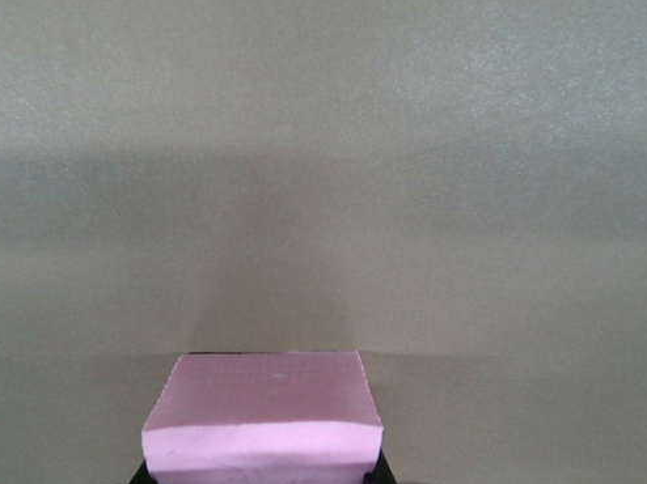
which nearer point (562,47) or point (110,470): point (562,47)
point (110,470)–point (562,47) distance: 21.8 centimeters
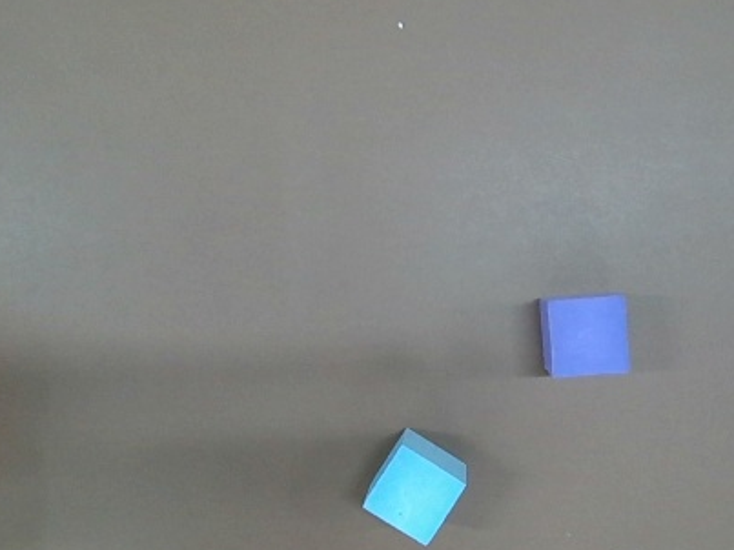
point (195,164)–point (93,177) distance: 8.8 centimeters
